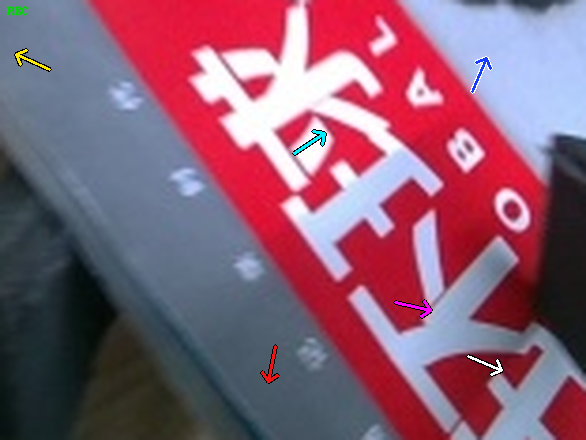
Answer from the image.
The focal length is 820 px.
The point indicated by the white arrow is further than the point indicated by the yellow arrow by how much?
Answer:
Around 0.024 meters.
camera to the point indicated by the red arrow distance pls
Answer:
Around 0.096 meters.
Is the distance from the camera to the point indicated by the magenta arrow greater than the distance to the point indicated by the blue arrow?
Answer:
No.
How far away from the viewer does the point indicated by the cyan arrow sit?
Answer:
Around 0.111 meters.
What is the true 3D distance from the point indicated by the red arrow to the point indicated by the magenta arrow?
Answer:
Around 0.028 meters.
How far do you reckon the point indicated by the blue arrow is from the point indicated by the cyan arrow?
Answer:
Around 0.041 meters.
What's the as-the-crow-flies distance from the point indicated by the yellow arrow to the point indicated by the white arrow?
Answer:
Around 0.066 meters.
